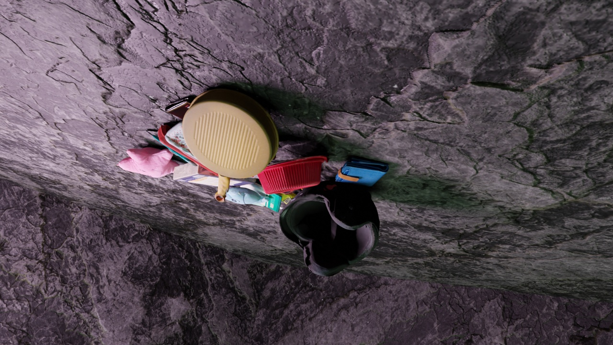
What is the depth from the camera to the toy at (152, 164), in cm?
131.3
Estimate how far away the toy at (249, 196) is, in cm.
138.0
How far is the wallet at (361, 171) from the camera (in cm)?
108.3
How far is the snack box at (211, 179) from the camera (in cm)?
129.2
